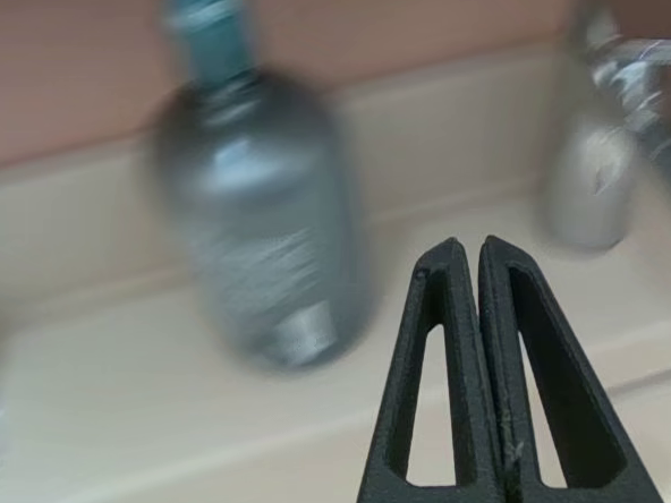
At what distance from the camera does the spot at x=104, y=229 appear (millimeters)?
about 383 mm

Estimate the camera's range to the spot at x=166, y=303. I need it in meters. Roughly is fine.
about 0.42 m

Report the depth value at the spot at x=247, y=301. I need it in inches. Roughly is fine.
about 13 in

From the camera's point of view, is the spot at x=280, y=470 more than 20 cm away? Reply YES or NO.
YES

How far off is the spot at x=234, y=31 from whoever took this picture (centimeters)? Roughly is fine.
about 25 cm

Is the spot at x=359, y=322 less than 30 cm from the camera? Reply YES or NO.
NO

